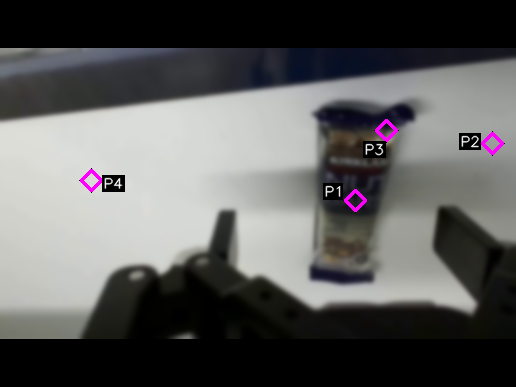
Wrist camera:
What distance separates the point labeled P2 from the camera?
18.2 cm
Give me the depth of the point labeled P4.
23.7 cm
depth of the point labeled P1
20.0 cm
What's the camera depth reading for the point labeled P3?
17.5 cm
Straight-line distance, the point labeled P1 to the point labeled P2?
7.2 cm
